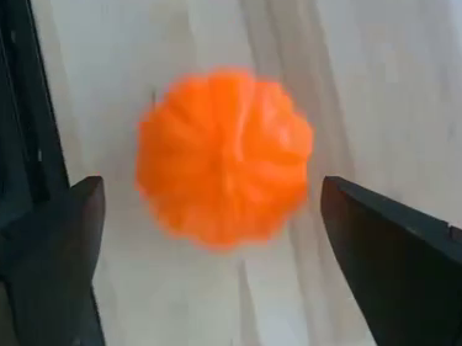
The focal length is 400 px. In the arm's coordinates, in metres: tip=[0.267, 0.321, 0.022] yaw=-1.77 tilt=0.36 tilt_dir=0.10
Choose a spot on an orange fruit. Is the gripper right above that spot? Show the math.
Orange fruit: at (224, 155)
Spot straight below the gripper: (225, 193)
Offset right in the picture ≈ 0.000 m
Offset up in the picture ≈ 0.010 m
Picture right, in the arm's axes = (cos(yaw), sin(yaw)) = (cos(-1.77), sin(-1.77)) = (-0.198, -0.980)
Picture up, in the arm's axes = (-sin(yaw), cos(yaw)) = (0.980, -0.198)
Move = offset right × picture right + offset up × picture up = 0.000 × (-0.198, -0.980) + 0.010 × (0.980, -0.198) = (0.010, -0.002) m
New position = tip + move = (0.267, 0.321) + (0.010, -0.002) = (0.277, 0.319) m
Distance to move = √(0.010² + (-0.002)²) = 0.010 m
Lined up (within 0.02 m)? 0.010 < 0.02, so yes
